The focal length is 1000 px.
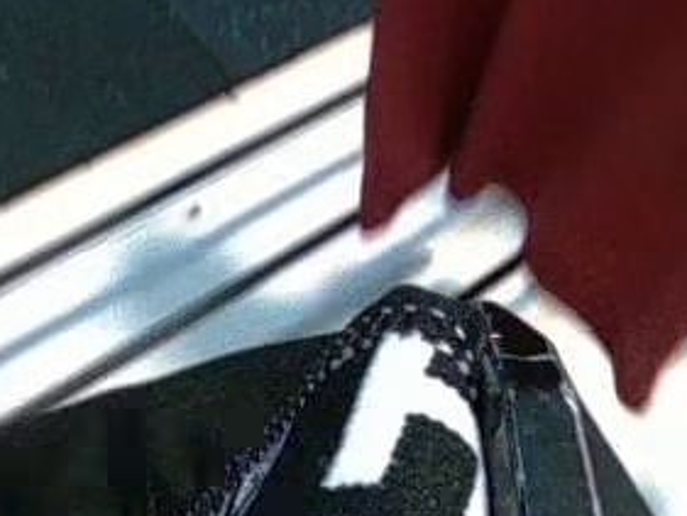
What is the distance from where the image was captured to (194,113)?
1030 mm

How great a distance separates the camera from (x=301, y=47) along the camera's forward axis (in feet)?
3.574

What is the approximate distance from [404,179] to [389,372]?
2.167 feet

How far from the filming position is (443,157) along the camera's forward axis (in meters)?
0.723

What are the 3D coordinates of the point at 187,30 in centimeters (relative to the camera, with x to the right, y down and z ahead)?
(-17.1, -25.0, 109.3)

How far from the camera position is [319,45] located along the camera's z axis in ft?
3.587

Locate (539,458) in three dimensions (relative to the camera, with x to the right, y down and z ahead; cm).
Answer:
(1.4, 1.5, 7.4)

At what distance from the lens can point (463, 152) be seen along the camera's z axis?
70.2 centimetres

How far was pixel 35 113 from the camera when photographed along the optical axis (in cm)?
101.6

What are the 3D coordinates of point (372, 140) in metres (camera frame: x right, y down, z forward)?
(0.021, -0.084, 0.712)

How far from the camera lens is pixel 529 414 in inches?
3.02

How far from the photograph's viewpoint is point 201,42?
108.5cm

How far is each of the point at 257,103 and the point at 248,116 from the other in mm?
19

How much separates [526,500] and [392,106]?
616 mm

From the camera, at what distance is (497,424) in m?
0.076

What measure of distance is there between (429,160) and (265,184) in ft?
1.039
